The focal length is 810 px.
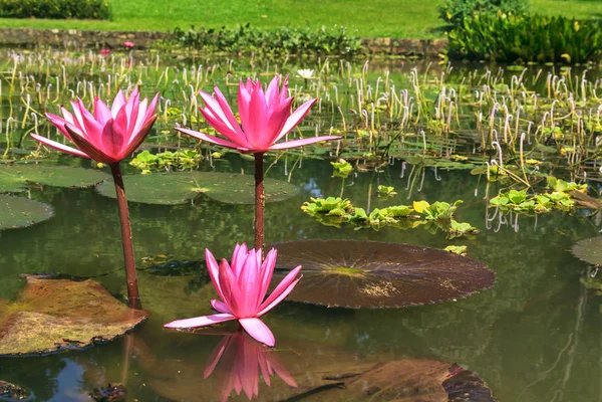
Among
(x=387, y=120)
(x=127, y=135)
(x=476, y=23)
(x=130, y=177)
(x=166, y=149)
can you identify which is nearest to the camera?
(x=127, y=135)

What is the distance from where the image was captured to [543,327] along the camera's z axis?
2.58 meters

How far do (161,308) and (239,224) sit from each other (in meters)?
1.08

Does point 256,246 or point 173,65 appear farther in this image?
point 173,65

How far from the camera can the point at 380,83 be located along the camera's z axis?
10.6 meters

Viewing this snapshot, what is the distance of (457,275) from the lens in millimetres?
2850

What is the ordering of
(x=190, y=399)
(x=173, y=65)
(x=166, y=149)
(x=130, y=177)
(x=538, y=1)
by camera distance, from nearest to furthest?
(x=190, y=399) < (x=130, y=177) < (x=166, y=149) < (x=173, y=65) < (x=538, y=1)

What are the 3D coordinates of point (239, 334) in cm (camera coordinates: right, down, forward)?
(-18, 39, 238)

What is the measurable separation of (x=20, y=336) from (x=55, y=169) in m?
2.45

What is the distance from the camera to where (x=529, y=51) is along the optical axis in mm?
15586

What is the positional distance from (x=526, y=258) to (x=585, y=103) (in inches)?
197

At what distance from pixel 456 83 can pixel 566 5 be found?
16.2m

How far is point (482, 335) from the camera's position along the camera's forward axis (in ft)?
8.19

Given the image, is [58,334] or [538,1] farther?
[538,1]

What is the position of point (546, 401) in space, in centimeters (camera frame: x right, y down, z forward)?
(64, 52, 209)

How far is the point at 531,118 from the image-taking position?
7.44 metres

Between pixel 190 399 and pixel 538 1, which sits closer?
pixel 190 399

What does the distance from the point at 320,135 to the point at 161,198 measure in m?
2.43

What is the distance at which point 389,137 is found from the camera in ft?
20.6

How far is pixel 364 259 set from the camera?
2.97 meters

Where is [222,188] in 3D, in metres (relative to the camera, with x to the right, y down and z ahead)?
(-0.41, -0.07, 4.21)

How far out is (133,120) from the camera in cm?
241

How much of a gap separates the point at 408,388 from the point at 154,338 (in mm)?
770
